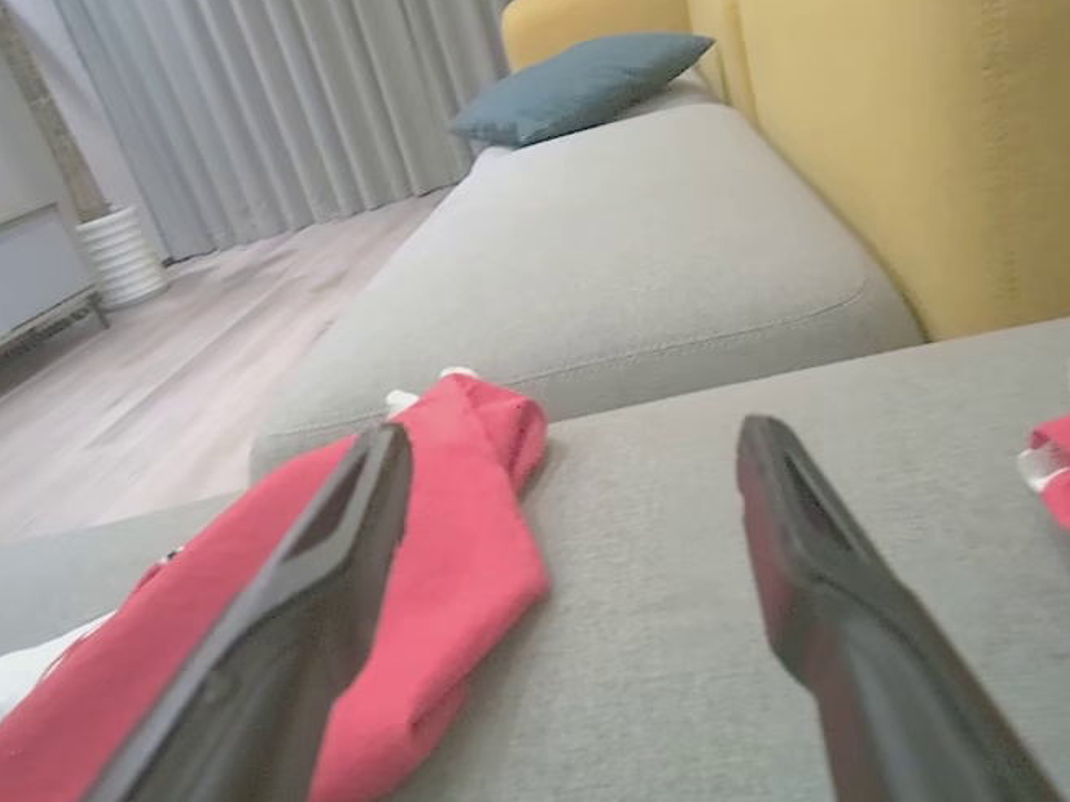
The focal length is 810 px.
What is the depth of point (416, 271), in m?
0.902
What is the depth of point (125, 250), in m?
3.281
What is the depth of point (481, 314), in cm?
69.5
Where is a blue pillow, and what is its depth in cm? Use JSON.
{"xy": [608, 72], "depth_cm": 165.1}
